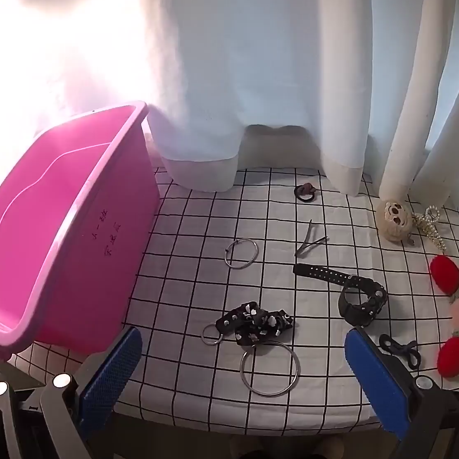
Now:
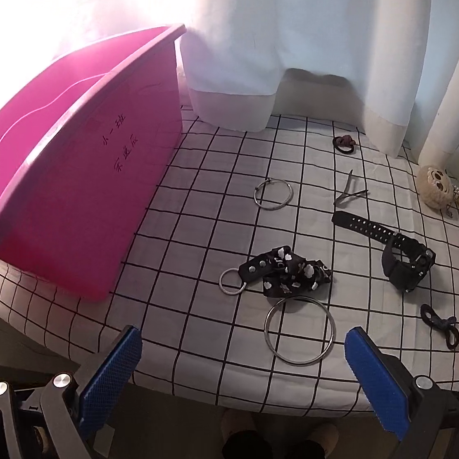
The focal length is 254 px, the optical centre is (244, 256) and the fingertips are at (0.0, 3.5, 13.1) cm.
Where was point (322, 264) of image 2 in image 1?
[284, 313]
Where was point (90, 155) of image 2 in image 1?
[85, 253]
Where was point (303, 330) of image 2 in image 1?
[272, 368]
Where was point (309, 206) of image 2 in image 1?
[272, 261]
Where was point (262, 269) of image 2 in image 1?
[234, 322]
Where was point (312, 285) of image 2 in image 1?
[276, 332]
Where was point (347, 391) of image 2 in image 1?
[315, 414]
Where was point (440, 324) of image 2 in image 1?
[400, 350]
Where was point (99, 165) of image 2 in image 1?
[94, 254]
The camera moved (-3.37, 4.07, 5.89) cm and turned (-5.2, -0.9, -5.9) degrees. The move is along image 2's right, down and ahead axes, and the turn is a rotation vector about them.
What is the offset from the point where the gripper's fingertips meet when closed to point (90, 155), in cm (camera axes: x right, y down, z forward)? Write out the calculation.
Same point in image 1: (85, 253)
Lens distortion: too large to triangulate
Depth by eye ~ 16.5 cm
Right of the camera ~ -12.4 cm
Down from the camera ~ -8.1 cm
Offset = (right, down, depth) - fingertips = (-12.4, -8.1, 16.5) - (0.0, 3.5, 13.1) = (-12.4, -11.6, 3.4) cm
Between the fingers? no
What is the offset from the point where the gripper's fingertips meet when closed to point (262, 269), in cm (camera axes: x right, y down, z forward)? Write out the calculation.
Same point in image 1: (234, 322)
Lens distortion: small
Without the rotation = (234, 322) rotated by (5.2, 0.9, 5.9) degrees = (233, 297)
Shift in x = 233 - 262 = -29 px
Pixels from centre = 233 - 244 = -11 px
Depth = (focal length * move right - pixels from centre * move ahead) / shift = (254 * (-3.37) - (-11) * 5.89) / (-29) = (-855.98 - (-64.79)) / (-29) = -791.19 / (-29) = 27.3 cm
Right of the camera = (x - centre x) * depth / focal length = (262 - 244) * 27.3 / 254 = 1.9 cm
Down from the camera = (y - centre y) * depth / focal length = (269 - 256) * 27.3 / 254 = 1.4 cm
Offset = (right, down, depth) - fingertips = (1.9, 1.4, 27.3) - (0.0, 3.5, 13.1) = (1.9, -2.1, 14.2) cm
Between the fingers? no
